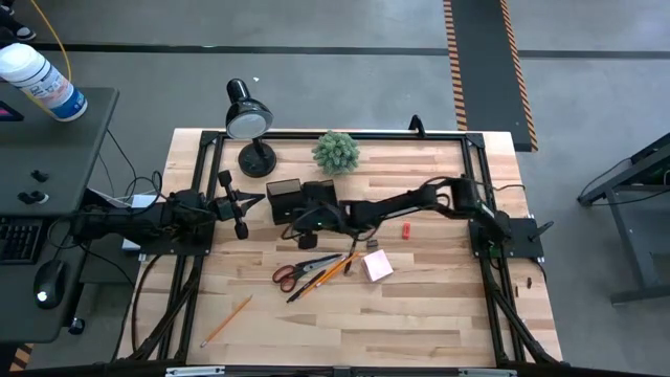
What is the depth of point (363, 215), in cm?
80.6
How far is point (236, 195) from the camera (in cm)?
88.3
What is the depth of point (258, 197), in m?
0.91
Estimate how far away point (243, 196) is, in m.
0.89
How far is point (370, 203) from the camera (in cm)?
80.9
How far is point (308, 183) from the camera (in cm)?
90.8
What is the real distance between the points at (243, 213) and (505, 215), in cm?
71.0
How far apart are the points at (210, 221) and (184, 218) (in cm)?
7.7
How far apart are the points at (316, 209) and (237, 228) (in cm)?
23.6
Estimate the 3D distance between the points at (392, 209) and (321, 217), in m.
0.16
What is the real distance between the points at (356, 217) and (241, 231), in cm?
31.0
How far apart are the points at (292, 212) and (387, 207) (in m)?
0.25
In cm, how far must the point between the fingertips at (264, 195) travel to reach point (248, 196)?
4.4
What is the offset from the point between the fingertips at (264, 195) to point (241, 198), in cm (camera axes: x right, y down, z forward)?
-5.3, 0.8, -3.6
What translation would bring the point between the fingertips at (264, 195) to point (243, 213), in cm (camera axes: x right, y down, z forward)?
-4.7, 4.6, -3.8
